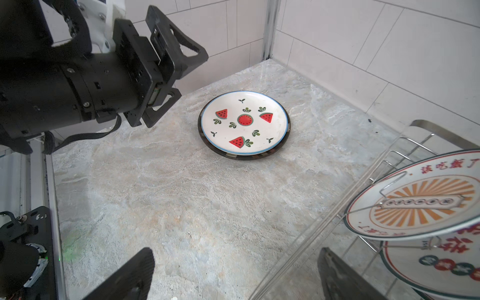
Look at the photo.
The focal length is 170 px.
Seen from the hand camera, aiming at the dish rack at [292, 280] calls for a shift down.
The horizontal offset in the image from the tool tip to the dish rack is 3.8 inches right.
The estimated depth of the dish rack from the camera is 10.1 inches.
